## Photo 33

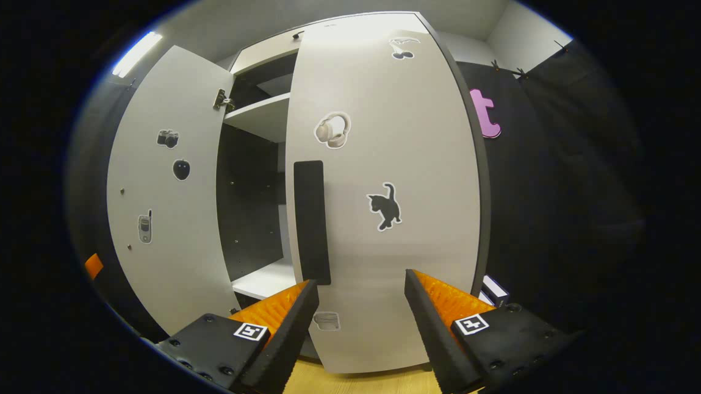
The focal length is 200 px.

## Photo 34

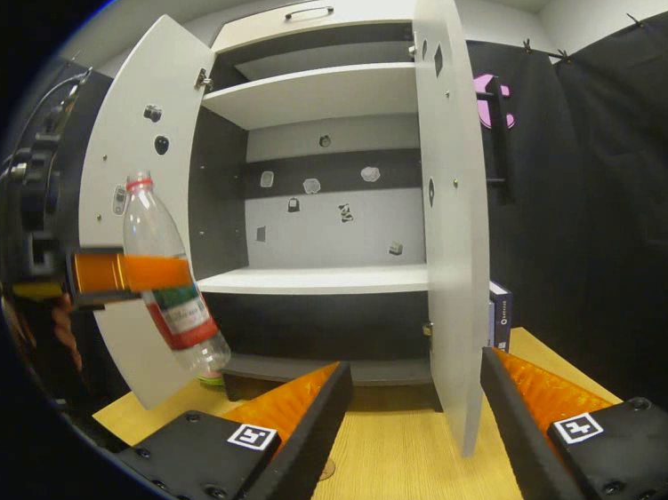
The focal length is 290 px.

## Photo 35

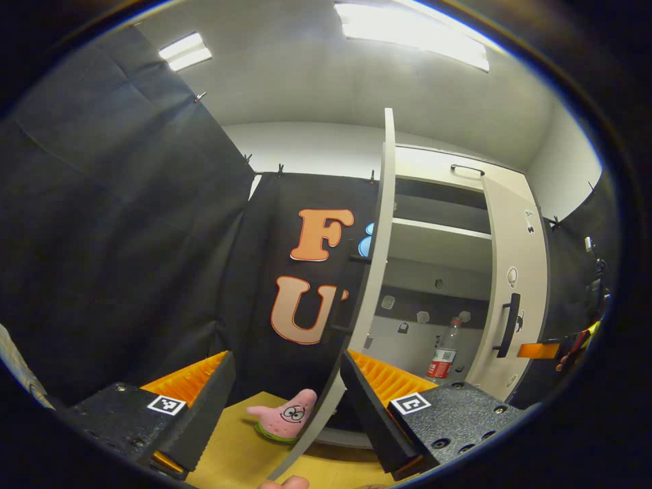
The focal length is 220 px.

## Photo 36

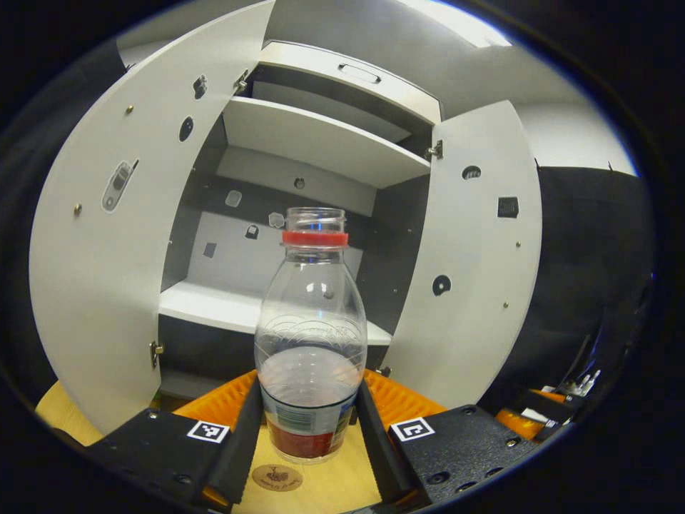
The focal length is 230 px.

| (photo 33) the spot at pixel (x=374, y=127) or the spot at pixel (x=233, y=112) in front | the spot at pixel (x=374, y=127) |
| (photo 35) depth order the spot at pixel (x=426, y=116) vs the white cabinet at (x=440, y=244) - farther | the spot at pixel (x=426, y=116) |
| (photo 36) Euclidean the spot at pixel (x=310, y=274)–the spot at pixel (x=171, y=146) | 255 mm |
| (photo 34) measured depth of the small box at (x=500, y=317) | 561 mm |
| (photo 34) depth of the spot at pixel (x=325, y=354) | 656 mm |
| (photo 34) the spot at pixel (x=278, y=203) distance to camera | 803 mm |
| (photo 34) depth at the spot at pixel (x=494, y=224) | 857 mm |
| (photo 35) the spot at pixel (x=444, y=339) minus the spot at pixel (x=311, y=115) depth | -1925 mm |
